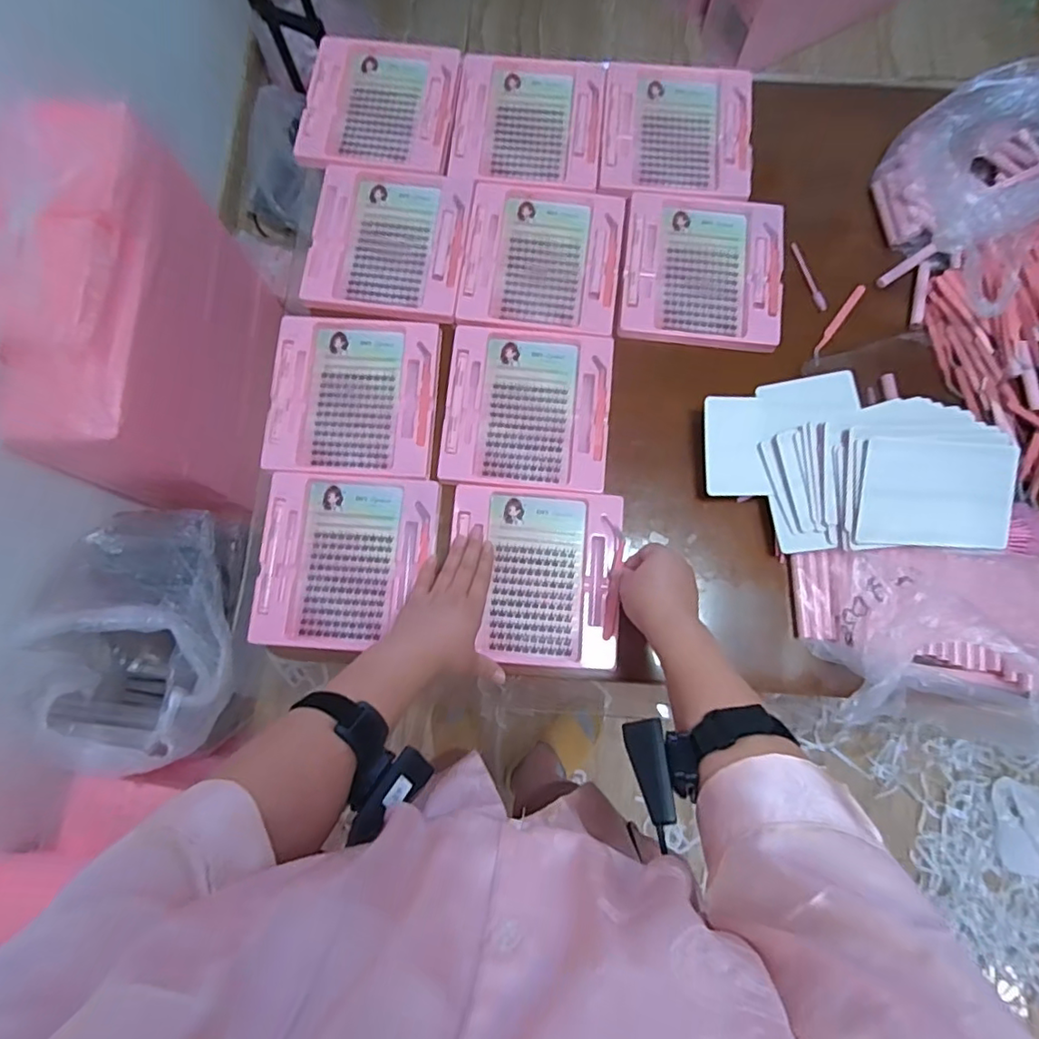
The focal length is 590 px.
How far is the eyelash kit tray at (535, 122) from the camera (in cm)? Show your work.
Endpoints: (455, 113), (602, 128)
Physical span: about 19.4 cm
Span in pixels = sqrt((602 - 455)^2 + (128 - 113)^2) = 148 px
Depth = focal length * physical span / span in pixels = 590 * 19.4 / 148 = 77.3 cm
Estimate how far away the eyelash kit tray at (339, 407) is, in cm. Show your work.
Endpoints: (270, 397), (437, 397)
Physical span: about 19.6 cm
Span in pixels = 437 - 270 = 167 px
Depth = focal length * physical span / span in pixels = 590 * 19.6 / 167 = 69.2 cm
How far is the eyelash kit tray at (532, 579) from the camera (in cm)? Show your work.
Endpoints: (538, 491), (538, 668)
Physical span: about 19.8 cm
Span in pixels = 668 - 491 = 177 px
Depth = focal length * physical span / span in pixels = 590 * 19.8 / 177 = 66.0 cm
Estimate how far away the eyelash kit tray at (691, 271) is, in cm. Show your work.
Endpoints: (621, 272), (783, 271)
Physical span: about 20.0 cm
Span in pixels = sqrt((783 - 621)^2 + (272 - 271)^2) = 162 px
Depth = focal length * physical span / span in pixels = 590 * 20.0 / 162 = 72.8 cm
